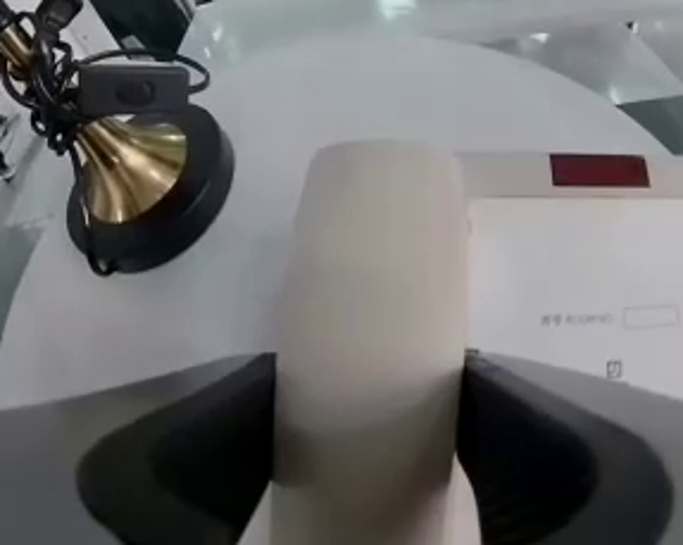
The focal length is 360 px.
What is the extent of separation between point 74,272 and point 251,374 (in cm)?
21.7

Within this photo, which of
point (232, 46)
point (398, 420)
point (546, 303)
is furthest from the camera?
point (232, 46)

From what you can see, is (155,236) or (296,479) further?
(155,236)

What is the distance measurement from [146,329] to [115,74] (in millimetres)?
142

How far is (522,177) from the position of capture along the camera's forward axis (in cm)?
11.5

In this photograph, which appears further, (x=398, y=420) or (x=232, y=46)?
(x=232, y=46)

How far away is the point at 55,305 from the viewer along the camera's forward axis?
0.732ft

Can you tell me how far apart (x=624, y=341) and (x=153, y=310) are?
228 mm

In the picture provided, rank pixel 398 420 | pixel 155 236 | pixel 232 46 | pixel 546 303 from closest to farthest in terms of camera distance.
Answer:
pixel 398 420 → pixel 546 303 → pixel 155 236 → pixel 232 46

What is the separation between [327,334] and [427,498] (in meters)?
0.050

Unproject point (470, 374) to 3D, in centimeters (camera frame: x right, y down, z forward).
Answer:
(3.1, 2.6, 8.8)

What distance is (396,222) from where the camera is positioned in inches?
3.61

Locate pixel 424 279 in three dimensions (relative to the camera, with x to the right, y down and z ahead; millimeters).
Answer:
(21, 2, 90)

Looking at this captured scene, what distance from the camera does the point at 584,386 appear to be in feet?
0.217

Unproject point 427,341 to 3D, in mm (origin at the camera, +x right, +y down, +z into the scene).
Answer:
(20, 17, 87)

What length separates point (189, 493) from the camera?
68mm

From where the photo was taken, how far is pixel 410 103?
22.1 cm

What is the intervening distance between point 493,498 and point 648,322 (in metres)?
0.077

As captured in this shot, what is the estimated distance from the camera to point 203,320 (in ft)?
0.651

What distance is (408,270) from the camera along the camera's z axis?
0.089 meters

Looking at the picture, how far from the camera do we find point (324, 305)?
0.295ft

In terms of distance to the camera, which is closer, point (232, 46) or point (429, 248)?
point (429, 248)

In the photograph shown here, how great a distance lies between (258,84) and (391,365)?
254 millimetres
